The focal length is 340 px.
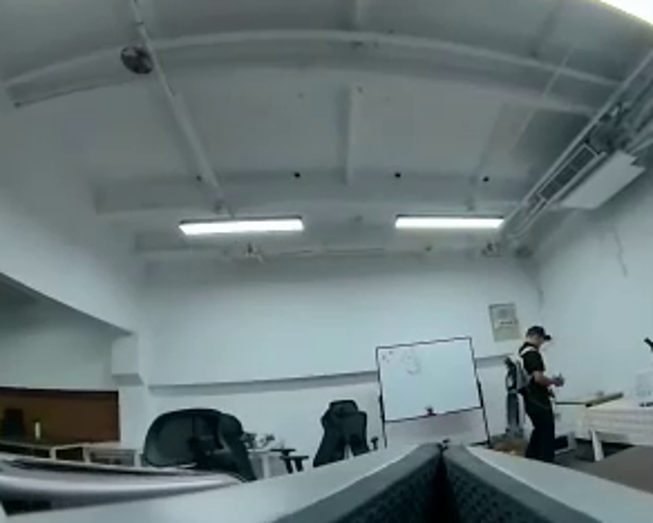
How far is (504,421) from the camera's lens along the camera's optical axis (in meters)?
3.81

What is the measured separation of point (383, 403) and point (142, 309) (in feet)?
11.06

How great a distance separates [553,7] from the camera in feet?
5.73

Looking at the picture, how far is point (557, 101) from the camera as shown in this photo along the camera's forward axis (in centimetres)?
223.3

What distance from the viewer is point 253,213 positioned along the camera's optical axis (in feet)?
12.25

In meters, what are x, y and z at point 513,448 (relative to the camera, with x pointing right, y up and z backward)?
(2.184, -2.377, -3.375)

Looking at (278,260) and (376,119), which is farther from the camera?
(278,260)

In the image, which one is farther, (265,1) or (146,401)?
(146,401)

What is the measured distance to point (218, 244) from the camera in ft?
14.19

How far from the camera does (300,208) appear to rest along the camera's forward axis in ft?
12.46

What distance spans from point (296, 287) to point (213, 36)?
10.161 feet

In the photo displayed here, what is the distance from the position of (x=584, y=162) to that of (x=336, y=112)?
2253mm

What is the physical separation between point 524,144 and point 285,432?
4.28 m

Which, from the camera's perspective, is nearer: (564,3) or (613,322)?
(564,3)

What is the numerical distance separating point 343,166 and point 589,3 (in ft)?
8.70

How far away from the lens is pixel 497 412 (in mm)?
3867

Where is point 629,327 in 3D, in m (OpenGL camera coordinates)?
(3.111, -0.686, -2.526)

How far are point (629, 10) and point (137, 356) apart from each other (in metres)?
5.61

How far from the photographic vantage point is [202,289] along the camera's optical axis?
462.1 cm

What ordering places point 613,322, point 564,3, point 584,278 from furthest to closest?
point 584,278
point 613,322
point 564,3

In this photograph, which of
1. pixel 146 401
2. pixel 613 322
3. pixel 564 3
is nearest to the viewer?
pixel 564 3

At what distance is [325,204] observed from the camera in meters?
3.63

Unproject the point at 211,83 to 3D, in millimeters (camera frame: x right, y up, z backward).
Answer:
(-959, 1367, -2615)
